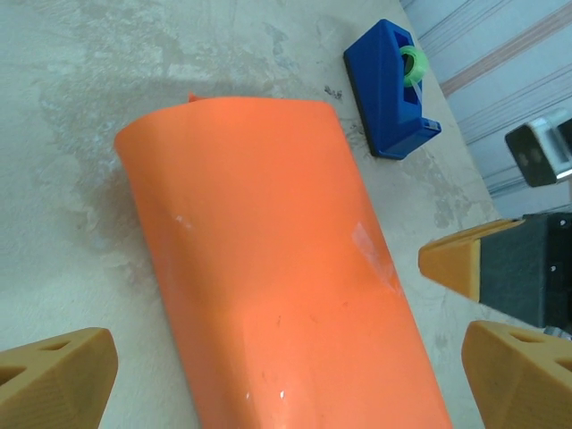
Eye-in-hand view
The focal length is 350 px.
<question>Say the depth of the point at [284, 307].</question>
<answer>0.186 m</answer>
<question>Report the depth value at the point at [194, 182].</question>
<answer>0.180 m</answer>
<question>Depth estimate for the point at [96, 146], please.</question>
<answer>0.228 m</answer>
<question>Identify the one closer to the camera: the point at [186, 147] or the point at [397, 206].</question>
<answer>the point at [186, 147]</answer>
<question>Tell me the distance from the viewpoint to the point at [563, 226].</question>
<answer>0.187 m</answer>
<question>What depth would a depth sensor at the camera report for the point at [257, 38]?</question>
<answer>0.362 m</answer>
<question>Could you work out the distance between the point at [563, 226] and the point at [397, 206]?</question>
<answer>0.233 m</answer>
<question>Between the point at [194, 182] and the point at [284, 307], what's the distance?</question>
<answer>0.081 m</answer>
